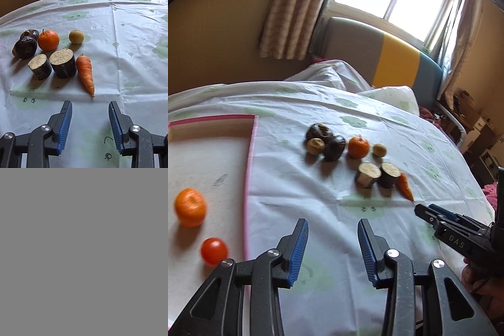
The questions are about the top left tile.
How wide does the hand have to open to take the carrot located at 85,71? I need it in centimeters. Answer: 1.7 cm
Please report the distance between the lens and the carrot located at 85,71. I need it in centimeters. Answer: 15.8 cm
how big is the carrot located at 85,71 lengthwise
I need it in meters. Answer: 0.057 m
